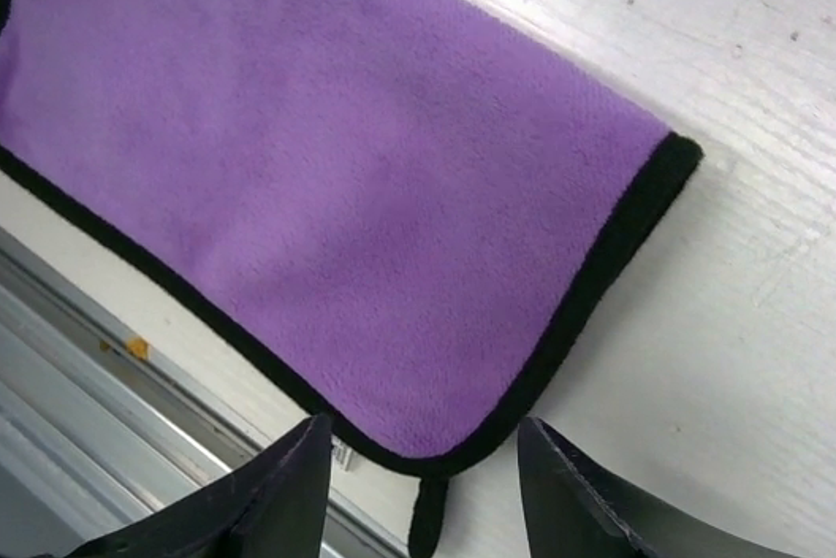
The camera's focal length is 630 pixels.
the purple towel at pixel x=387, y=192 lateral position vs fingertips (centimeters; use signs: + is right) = -1.3
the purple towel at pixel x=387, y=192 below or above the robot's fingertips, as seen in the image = above
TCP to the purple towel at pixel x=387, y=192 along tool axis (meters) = 0.097
